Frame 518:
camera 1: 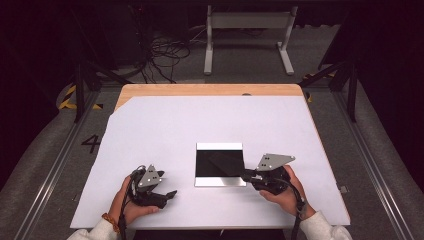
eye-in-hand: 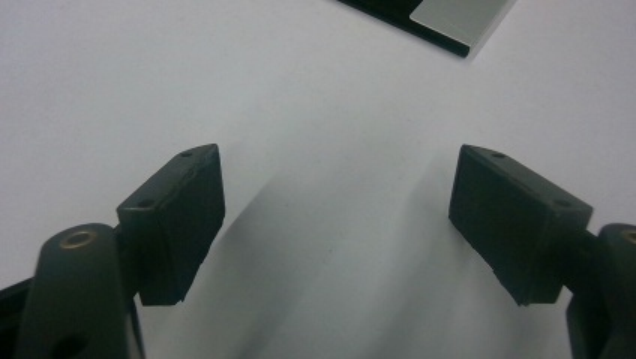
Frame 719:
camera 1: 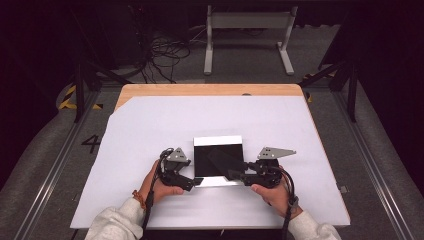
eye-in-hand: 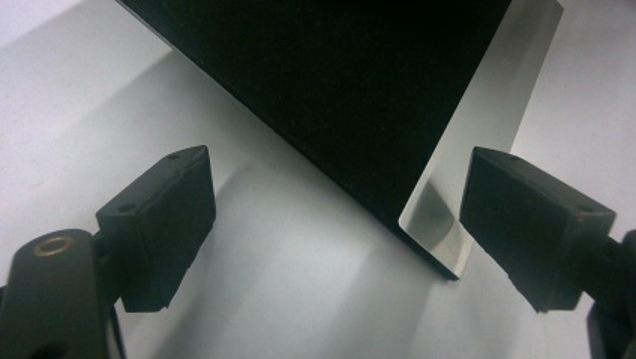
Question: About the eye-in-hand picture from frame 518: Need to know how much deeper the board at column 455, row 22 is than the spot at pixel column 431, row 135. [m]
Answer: 0.023 meters

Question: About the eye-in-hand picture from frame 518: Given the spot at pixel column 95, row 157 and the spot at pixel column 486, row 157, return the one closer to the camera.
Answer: The spot at pixel column 486, row 157

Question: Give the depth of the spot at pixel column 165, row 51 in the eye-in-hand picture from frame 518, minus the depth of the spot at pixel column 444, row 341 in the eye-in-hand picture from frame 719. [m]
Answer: 0.046 meters

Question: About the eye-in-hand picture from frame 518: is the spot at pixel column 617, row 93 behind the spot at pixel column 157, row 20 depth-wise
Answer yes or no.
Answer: No

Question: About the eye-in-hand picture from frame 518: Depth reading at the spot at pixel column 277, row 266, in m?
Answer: 0.100 meters

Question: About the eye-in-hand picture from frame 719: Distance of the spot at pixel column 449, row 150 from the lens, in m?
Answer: 0.125 meters

